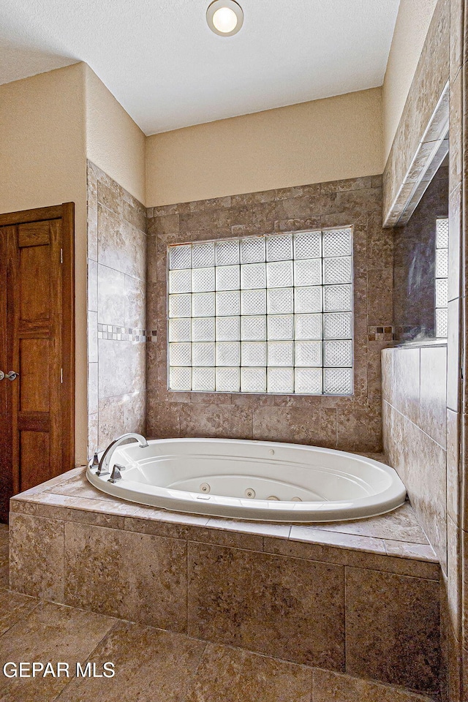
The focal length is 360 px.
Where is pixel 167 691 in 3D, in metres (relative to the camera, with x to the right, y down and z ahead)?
(-0.21, 1.07, 1.13)

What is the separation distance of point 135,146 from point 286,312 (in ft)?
5.40

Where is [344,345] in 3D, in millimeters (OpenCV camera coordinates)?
(734, -37, 2391)

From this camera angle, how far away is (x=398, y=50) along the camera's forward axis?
1.81m

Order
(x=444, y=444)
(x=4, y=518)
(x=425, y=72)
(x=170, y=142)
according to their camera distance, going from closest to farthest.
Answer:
(x=444, y=444), (x=425, y=72), (x=4, y=518), (x=170, y=142)

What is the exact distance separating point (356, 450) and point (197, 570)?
53.6 inches

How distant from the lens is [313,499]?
6.80ft

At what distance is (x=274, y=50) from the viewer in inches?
79.1

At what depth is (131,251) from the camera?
256 cm

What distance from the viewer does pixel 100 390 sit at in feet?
7.22

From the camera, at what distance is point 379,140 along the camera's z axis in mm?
2279

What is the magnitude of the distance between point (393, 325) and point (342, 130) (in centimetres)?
131

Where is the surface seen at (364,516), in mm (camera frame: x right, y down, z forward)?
(502, 636, 1378)

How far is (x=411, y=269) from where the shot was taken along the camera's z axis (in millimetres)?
1818

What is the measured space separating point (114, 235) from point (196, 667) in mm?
2250

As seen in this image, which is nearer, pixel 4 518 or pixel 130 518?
pixel 130 518

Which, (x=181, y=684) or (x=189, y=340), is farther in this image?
(x=189, y=340)

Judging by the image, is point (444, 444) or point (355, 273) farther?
point (355, 273)

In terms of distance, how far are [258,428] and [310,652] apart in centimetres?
138

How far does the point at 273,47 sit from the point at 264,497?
2594mm

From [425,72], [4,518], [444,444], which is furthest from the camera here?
[4,518]

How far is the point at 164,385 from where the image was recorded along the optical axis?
273cm

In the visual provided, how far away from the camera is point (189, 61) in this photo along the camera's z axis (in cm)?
209
